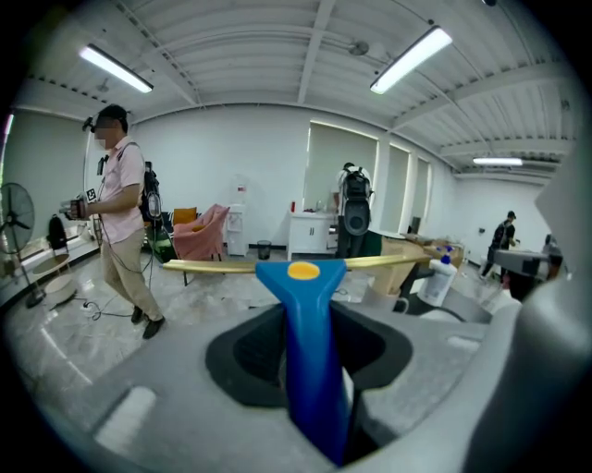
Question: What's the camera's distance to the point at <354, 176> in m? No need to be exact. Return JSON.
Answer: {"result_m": 1.6}

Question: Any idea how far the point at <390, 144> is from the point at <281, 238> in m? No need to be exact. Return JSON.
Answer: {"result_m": 3.2}

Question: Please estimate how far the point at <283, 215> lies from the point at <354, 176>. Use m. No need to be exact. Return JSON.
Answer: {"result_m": 1.4}

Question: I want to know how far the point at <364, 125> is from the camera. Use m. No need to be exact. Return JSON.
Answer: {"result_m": 2.3}

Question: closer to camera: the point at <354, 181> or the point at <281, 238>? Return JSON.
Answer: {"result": "point at <354, 181>"}

